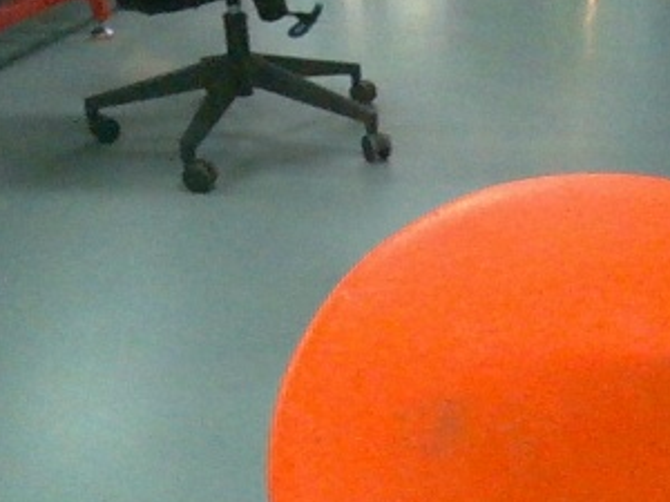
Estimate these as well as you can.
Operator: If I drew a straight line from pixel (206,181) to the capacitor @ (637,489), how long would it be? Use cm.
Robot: 169.8 centimetres
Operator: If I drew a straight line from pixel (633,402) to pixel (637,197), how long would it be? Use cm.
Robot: 1.6 centimetres
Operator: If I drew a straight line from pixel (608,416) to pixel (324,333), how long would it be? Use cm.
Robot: 2.1 centimetres
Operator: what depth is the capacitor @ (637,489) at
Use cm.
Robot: 5.8 centimetres
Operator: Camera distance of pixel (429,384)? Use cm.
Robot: 6.3 centimetres
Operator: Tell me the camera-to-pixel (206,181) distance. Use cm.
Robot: 173.2 centimetres
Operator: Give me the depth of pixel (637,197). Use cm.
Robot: 6.6 centimetres
